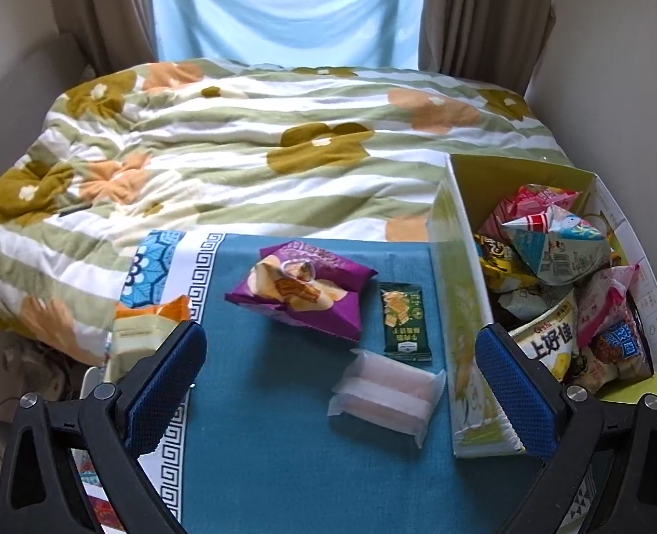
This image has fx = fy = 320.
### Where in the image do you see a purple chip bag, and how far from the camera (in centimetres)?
(304, 292), 31 cm

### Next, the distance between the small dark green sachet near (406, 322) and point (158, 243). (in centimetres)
38

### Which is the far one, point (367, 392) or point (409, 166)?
point (409, 166)

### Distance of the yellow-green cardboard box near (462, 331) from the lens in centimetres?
28

